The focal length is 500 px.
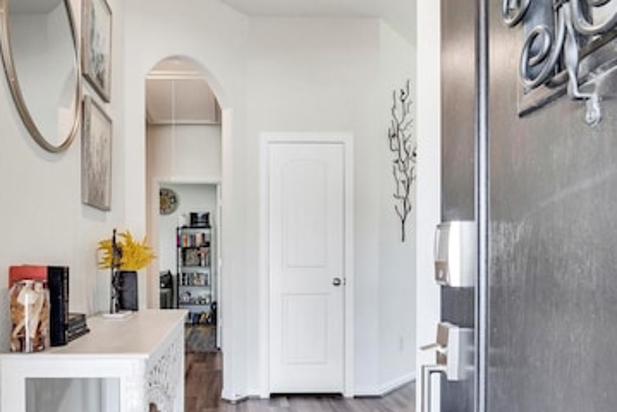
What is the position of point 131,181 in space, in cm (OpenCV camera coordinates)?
(-108, -15, 292)

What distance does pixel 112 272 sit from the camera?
2149mm

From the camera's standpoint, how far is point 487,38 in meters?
0.74

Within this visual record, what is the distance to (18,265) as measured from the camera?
1347 millimetres

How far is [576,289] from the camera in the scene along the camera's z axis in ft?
1.78

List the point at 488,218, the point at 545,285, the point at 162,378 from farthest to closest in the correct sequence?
the point at 162,378 > the point at 488,218 > the point at 545,285

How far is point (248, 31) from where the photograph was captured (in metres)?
3.99

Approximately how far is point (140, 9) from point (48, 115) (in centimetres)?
177

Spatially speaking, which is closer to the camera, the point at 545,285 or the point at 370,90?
the point at 545,285

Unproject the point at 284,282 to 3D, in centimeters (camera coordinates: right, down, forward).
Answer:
(-20, 61, 389)

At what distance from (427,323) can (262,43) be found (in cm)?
300

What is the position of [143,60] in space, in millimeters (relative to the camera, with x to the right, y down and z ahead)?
(-1053, -911, 3115)

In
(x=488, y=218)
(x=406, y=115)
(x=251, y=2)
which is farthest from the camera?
(x=406, y=115)

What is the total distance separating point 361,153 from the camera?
4.09 m

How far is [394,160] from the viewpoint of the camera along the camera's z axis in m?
4.31

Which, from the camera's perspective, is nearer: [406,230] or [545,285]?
[545,285]

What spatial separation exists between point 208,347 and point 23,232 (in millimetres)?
4793

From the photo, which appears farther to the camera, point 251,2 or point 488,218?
point 251,2

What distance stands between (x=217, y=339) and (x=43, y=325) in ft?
17.3

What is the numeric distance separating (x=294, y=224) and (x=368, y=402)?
1.48 metres

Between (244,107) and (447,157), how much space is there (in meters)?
3.21

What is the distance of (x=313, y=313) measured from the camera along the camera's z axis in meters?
3.90

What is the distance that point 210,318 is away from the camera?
751cm
